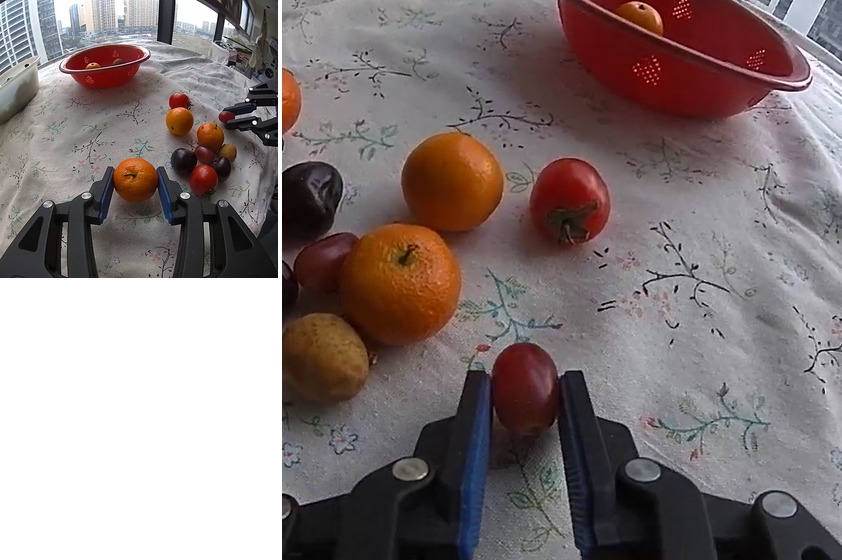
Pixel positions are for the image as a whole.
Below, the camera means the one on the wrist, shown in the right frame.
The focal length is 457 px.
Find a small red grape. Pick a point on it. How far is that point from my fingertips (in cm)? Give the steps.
Where the fingertips would meet: at (524, 395), depth ≈ 12.9 cm
Small red grape: at (525, 389), depth ≈ 11.1 cm
Forward = object depth − fingertip depth = 11.1 − 12.9 = -1.8 cm
Right of the fingertips ≈ 0.0 cm
Down from the fingertips ≈ -0.6 cm
Distance = √(forward² + right² + down²) = √((-1.8)² + 0.0² + (-0.6)²) = 1.9 cm
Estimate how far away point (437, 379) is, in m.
0.141
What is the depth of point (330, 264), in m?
0.142
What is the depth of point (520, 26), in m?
0.296
